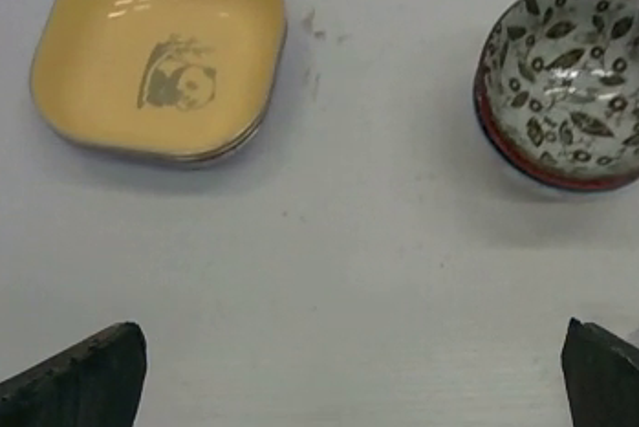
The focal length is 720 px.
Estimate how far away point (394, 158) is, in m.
0.46
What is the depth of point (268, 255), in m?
0.43
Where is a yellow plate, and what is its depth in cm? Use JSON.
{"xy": [162, 54], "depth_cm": 46.1}
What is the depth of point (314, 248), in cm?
43.7
